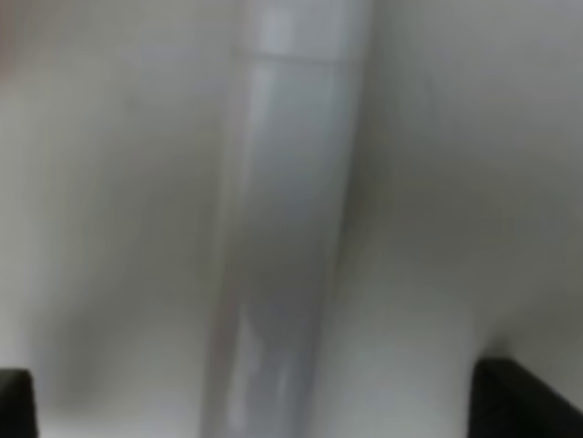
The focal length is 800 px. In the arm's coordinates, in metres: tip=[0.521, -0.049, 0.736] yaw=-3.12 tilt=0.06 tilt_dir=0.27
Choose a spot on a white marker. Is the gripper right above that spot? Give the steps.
White marker: at (294, 210)
Going straight down, the gripper lands at: (259, 370)
Offset right in the image ≈ 0.005 m
Offset up in the image ≈ 0.027 m
Image right, in the arm's axes = (cos(yaw), sin(yaw)) = (cos(-3.12), sin(-3.12)) = (-1.000, -0.022)
Image up, in the arm's axes = (-sin(yaw), cos(yaw)) = (0.022, -1.000)
Move = offset right · image right + offset up · image up = 0.005 · (-1.000, -0.022) + 0.027 · (0.022, -1.000) = (-0.004, -0.027) m
New position = tip + move = (0.521, -0.049) + (-0.004, -0.027) = (0.517, -0.076) m
Length of the move = √((-0.004)² + (-0.027)²) = 0.027 m
Lined up (within 0.02 m)? 0.027 ≥ 0.02, so no
